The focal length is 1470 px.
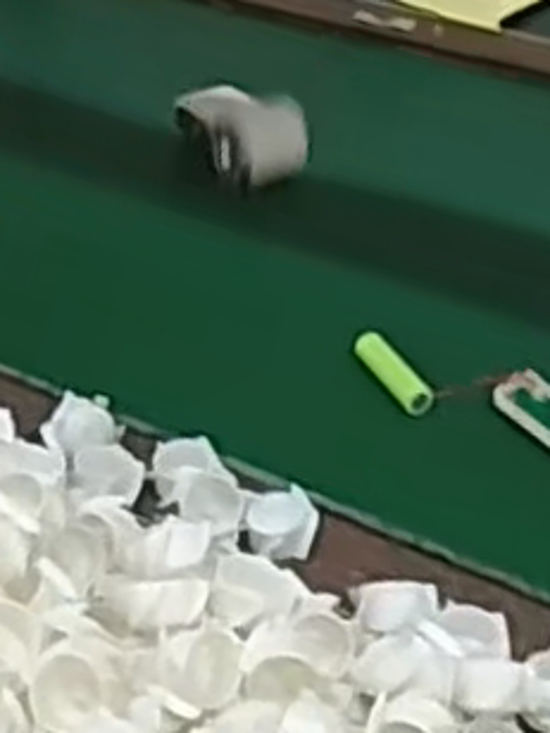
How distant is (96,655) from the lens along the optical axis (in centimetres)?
48.2

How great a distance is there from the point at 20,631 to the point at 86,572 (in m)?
0.07

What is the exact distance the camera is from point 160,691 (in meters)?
0.48

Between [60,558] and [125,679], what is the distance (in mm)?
82

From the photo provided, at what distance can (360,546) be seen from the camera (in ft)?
1.99

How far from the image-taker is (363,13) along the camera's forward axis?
100.2 cm

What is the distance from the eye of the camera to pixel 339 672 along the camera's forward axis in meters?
0.51

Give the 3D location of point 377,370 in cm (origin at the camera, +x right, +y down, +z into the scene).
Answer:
(4.8, 0.1, 69.6)

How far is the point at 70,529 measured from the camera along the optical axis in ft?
1.84

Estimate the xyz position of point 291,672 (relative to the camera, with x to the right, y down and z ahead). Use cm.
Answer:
(0.6, 10.2, 50.3)

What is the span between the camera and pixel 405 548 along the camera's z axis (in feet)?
2.01

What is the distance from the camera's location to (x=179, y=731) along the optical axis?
0.48 m

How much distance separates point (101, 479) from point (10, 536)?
11.7cm

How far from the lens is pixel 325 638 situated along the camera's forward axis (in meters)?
0.51

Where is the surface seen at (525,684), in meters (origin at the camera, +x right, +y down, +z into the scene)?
(0.087, 0.110, 0.518)
